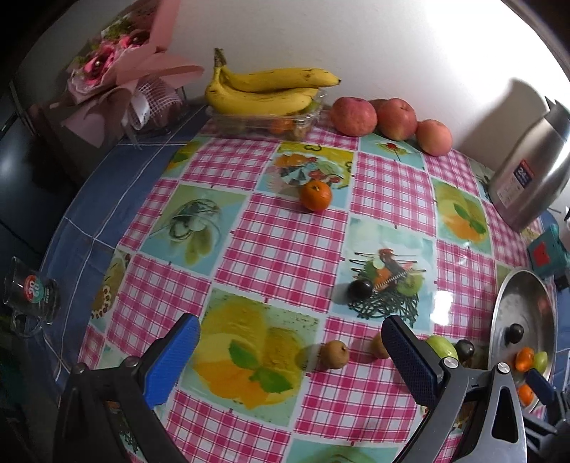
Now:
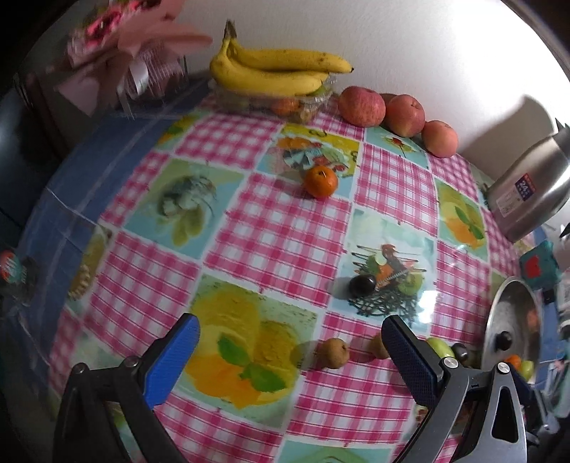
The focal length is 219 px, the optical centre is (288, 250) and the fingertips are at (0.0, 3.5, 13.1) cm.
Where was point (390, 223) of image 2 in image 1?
[387, 227]
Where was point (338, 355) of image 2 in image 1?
[337, 356]
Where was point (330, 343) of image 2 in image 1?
[330, 346]
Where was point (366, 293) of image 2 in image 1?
[364, 297]
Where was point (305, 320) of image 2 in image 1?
[308, 325]
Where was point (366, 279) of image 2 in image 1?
[362, 283]
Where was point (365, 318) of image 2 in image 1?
[365, 321]
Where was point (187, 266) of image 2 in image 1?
[199, 282]
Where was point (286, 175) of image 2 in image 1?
[285, 192]
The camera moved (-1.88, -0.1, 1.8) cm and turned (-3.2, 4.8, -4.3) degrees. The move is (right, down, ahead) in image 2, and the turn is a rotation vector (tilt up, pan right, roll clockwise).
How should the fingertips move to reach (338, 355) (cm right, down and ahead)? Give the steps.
Same point in image 1: (337, 356)
Lens distortion: large, but it mostly cancels out here
Corrected for the turn = (337, 356) rotated by (3.2, -4.8, 4.3) degrees = (310, 343)
Shift in x = 310 - 338 = -28 px
Pixels from centre = 310 - 288 = 22 px
Depth = (focal length * move right - pixels from centre * move ahead) / shift = (219 * (-1.88) - 22 * 1.8) / (-28) = (-411.72 - 39.6) / (-28) = -451.32 / (-28) = 16.1 cm
Right of the camera: about 4.0 cm
Down from the camera: about 8.6 cm
Offset = (right, down, depth) - fingertips = (4.0, 8.6, 16.1) - (0.0, 3.5, 13.1) = (4.0, 5.1, 3.0) cm
Between the fingers? no
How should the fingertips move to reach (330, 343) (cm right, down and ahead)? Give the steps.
Same point in image 1: (330, 346)
Lens distortion: small
Corrected for the turn = (330, 346) rotated by (3.2, -4.8, 4.3) degrees = (304, 333)
Shift in x = 304 - 330 = -26 px
Pixels from centre = 304 - 288 = 16 px
Depth = (focal length * move right - pixels from centre * move ahead) / shift = (219 * (-1.88) - 16 * 1.8) / (-26) = (-411.72 - 28.8) / (-26) = -440.52 / (-26) = 16.9 cm
Right of the camera: about 3.5 cm
Down from the camera: about 7.8 cm
Offset = (right, down, depth) - fingertips = (3.5, 7.8, 16.9) - (0.0, 3.5, 13.1) = (3.5, 4.3, 3.8) cm
Between the fingers? no
